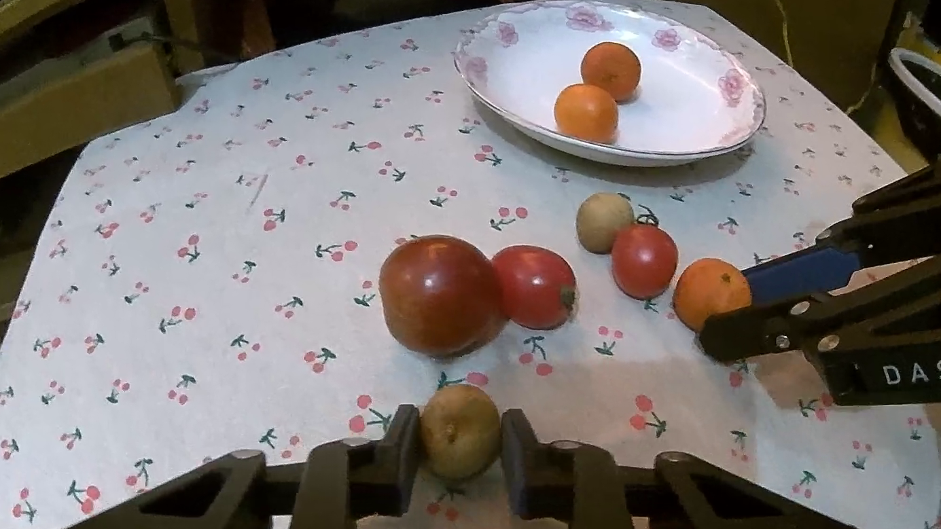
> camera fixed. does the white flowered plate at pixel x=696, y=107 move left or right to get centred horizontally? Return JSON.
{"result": "left"}
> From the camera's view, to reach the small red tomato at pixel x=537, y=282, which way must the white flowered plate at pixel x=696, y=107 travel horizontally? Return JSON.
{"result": "left"}
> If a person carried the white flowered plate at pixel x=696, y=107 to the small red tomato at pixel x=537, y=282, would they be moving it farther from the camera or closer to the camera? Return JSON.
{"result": "closer"}
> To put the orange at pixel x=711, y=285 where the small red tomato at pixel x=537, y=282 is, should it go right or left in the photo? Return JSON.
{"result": "left"}
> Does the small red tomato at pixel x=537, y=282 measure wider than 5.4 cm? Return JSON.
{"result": false}
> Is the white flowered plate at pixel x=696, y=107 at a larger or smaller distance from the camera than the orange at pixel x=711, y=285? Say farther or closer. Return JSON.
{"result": "farther"}
